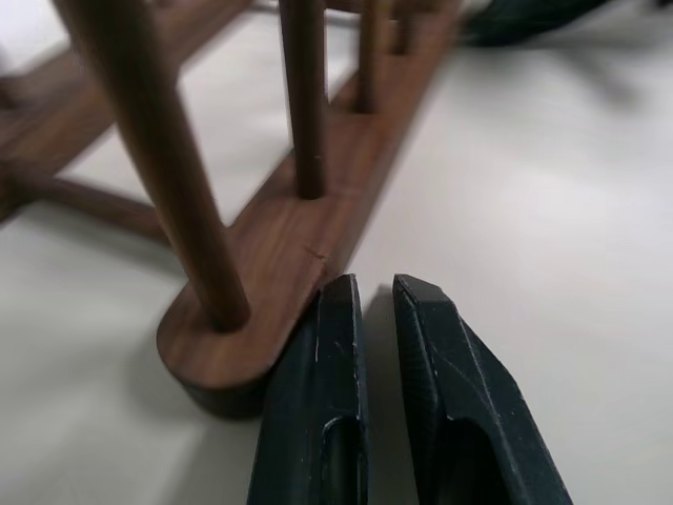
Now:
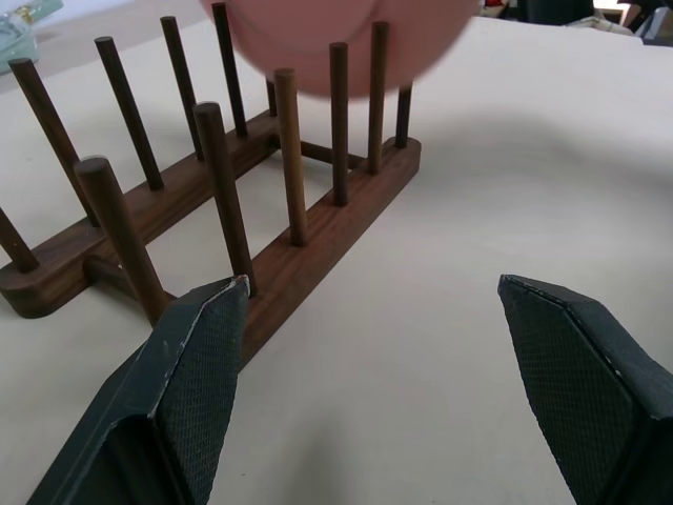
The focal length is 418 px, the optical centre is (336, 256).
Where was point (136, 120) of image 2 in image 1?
out of view
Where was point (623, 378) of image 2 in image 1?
on the gripper
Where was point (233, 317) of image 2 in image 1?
on the gripper
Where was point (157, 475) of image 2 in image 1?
on the gripper
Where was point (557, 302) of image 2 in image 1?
on the gripper
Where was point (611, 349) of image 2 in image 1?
on the gripper
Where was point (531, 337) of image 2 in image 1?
on the gripper
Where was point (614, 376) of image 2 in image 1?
on the gripper
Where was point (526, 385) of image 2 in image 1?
on the gripper
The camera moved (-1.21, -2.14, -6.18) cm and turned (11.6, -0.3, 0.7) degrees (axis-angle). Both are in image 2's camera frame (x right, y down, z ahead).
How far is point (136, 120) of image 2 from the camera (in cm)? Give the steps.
Match in image 1: out of view, so can't triangulate
Depth by eye ≈ 20.3 cm
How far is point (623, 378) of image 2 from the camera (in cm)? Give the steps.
Match in image 1: it moves with the camera, so can't triangulate
Depth by eye ≈ 6.1 cm
